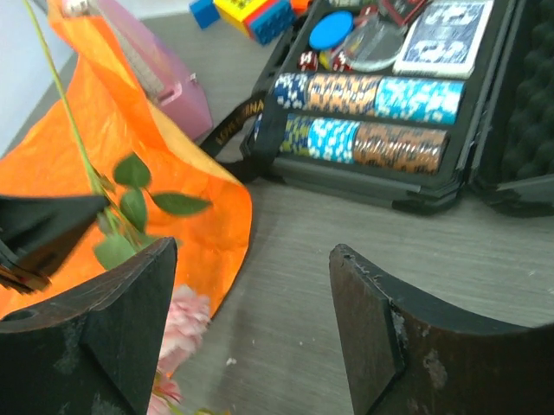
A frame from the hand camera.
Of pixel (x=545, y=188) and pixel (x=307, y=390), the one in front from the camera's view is pixel (x=545, y=188).
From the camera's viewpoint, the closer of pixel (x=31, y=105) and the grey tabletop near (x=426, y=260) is the grey tabletop near (x=426, y=260).
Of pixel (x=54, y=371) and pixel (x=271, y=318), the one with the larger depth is pixel (x=271, y=318).
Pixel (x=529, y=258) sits 11.8 inches from the camera.
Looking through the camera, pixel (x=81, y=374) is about 2.8 inches away.
